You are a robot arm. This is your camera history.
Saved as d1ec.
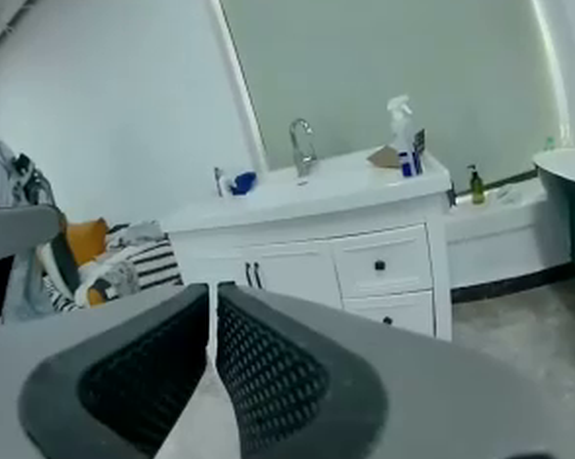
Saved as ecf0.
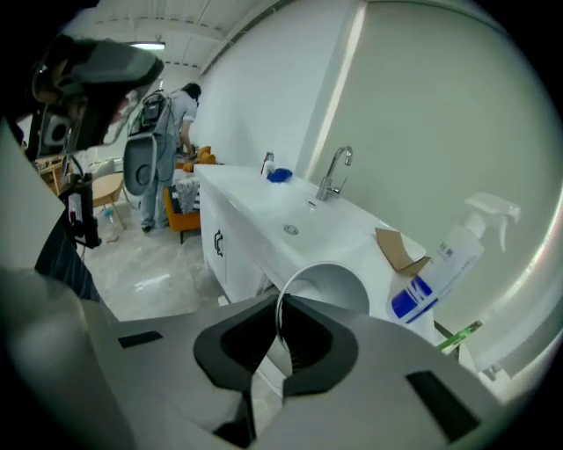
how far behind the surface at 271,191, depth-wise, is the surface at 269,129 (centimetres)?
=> roughly 20.4 cm
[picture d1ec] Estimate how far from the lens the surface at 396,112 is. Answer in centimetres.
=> roughly 81.4 cm
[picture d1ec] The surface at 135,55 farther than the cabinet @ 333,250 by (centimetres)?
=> roughly 36.4 cm
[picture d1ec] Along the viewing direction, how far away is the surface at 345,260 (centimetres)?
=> roughly 98.2 cm
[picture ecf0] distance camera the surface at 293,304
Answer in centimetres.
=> roughly 8.8 cm
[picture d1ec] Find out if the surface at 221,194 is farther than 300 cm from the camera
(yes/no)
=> no
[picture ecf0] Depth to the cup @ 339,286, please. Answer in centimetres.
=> roughly 11.6 cm
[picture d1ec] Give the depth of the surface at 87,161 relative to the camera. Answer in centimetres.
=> roughly 175.6 cm
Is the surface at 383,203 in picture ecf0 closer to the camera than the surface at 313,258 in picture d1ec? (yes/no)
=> yes
